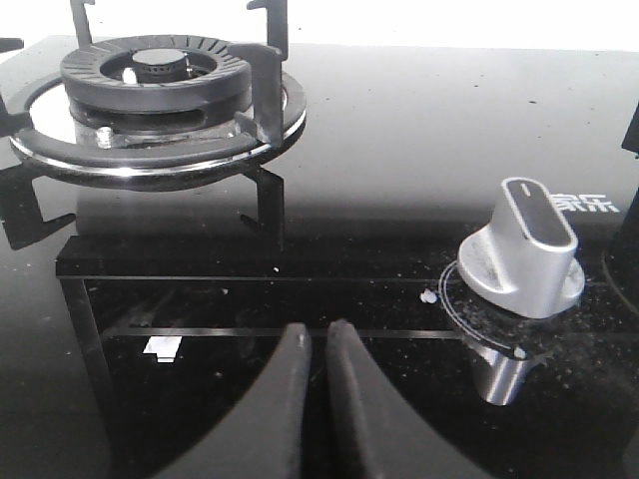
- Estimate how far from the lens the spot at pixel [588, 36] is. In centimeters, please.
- Approximately 56.2 cm
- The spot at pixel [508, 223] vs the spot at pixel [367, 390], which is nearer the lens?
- The spot at pixel [367, 390]
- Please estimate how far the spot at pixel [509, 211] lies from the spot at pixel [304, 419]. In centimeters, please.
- Approximately 10.8 cm
